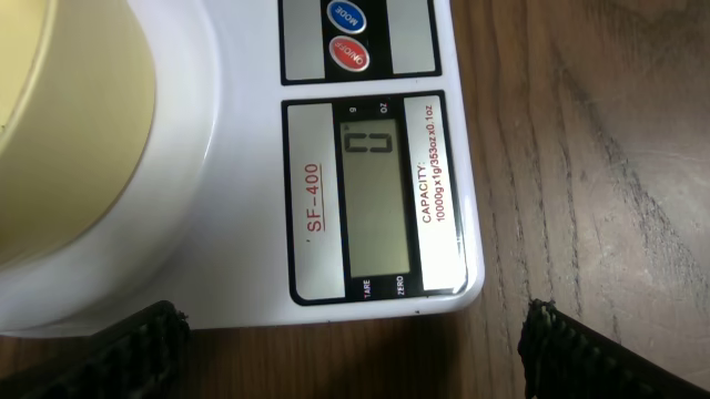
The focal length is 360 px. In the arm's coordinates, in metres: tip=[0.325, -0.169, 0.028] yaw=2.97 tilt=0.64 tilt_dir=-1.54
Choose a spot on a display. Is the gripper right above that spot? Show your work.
Display: pixel (375, 200)
Going straight down, the gripper lands at: (362, 317)
Offset right in the picture ~ 0.005 m
Offset up in the picture ~ 0.037 m
Picture right, in the arm's axes = (cos(yaw), sin(yaw)) = (cos(2.97), sin(2.97)) = (-0.985, 0.171)
Picture up, in the arm's axes = (-sin(yaw), cos(yaw)) = (-0.171, -0.985)
Move = offset right * picture right + offset up * picture up = 0.005 * (-0.985, 0.171) + 0.037 * (-0.171, -0.985) = (-0.011, -0.036) m
Goal = tip + move = (0.325, -0.169) + (-0.011, -0.036) = (0.314, -0.205) m
Length of the move = sqrt((-0.011)**2 + (-0.036)**2) = 0.038 m
Lined up (within 0.02 m)? 0.038 >= 0.02, so no
